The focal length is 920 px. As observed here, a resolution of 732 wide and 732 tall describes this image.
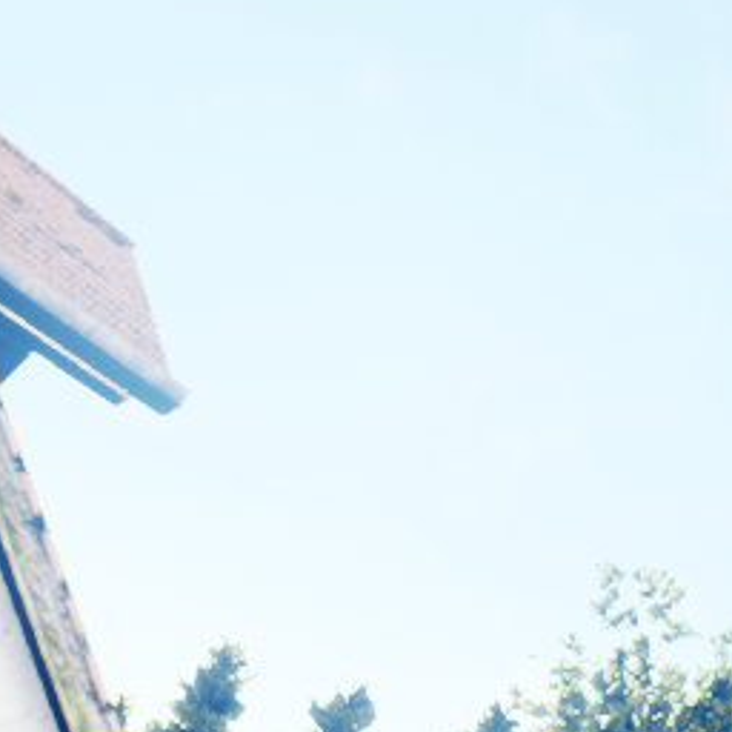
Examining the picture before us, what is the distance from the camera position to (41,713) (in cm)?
273

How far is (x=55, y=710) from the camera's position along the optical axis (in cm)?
274

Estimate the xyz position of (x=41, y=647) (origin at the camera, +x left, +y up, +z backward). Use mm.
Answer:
(921, -798, -2688)

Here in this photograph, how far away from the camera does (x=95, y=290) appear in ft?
17.0

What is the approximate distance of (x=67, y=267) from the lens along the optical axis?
201 inches

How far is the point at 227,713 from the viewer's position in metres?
45.0

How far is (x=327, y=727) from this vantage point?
37970 mm

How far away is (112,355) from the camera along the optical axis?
462 cm

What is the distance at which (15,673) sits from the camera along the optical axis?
106 inches

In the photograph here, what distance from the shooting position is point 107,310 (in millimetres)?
5044

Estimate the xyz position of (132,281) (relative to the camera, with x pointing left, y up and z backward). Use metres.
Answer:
(1.50, 0.56, -6.01)
